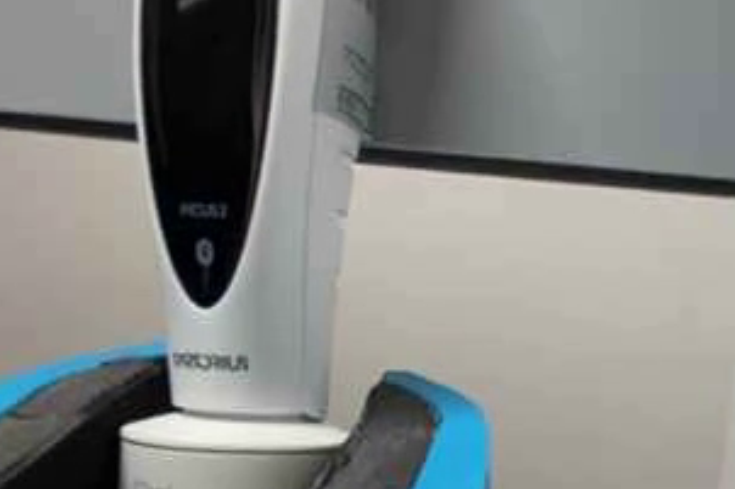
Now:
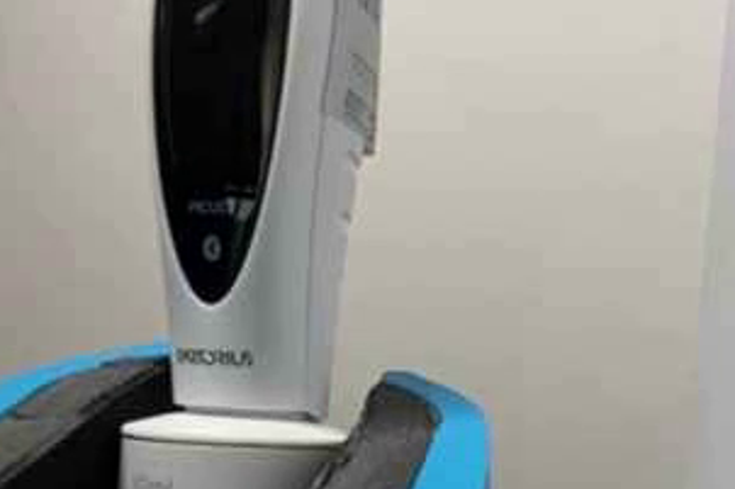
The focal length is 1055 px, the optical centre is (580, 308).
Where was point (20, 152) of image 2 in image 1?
[35, 169]
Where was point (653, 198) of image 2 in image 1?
[696, 241]
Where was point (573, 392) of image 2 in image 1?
[605, 443]
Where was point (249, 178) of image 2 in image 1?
moved
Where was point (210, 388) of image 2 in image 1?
moved
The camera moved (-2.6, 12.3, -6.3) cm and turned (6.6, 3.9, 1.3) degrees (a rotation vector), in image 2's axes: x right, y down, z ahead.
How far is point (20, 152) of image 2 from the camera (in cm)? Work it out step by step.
Same point in image 1: (35, 169)
Lens distortion: too large to triangulate
Depth ≈ 86.0 cm
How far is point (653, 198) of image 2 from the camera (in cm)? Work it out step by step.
Same point in image 1: (696, 241)
Lens distortion: small
Corrected for the turn = (696, 241) rotated by (-6.6, -3.9, -1.3) degrees = (623, 361)
Disparity in y = 361 − 198 = 163 px
Pixels from centre = 361 − 308 = 53 px
Depth = (focal length × move down − pixels from centre × move ahead) / disparity = (1055 × 12.3 − 53 × (-6.3)) / 163 = (12976.5 − (-333.9)) / 163 = 13310.4 / 163 = 81.7 cm
